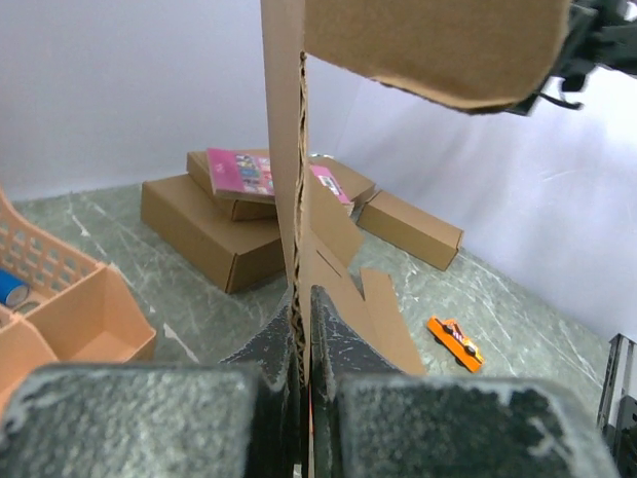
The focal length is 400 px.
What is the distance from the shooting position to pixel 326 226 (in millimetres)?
550

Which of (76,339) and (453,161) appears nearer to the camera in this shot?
(76,339)

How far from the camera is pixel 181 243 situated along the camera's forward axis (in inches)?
20.70

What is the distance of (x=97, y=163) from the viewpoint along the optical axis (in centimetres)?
60.3

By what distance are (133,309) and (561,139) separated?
29.11 inches

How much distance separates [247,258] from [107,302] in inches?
6.55

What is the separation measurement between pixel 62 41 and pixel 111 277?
0.322 m

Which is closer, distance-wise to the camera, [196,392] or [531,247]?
[196,392]

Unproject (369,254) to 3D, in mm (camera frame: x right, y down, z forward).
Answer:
(87, 26, 690)

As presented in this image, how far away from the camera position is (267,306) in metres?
0.509

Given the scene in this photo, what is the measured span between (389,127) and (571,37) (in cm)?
56.1

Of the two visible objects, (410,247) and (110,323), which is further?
(410,247)

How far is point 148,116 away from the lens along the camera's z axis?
62.2 cm

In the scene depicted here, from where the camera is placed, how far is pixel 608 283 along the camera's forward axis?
728 millimetres

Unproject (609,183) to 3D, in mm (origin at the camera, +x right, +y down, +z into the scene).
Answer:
(500, -95, 690)

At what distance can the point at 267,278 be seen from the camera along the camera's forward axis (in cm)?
55.5

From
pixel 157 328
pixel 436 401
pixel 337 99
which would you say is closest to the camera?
pixel 436 401

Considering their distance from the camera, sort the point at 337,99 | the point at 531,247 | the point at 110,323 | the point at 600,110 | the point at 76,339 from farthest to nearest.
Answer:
the point at 337,99 > the point at 531,247 > the point at 600,110 > the point at 110,323 > the point at 76,339

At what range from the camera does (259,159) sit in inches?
24.16

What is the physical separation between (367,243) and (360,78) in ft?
1.421

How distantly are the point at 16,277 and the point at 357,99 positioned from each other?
77.7 centimetres

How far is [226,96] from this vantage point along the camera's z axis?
2.313 feet

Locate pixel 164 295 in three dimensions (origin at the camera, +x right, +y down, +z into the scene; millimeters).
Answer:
(-181, 67, 469)
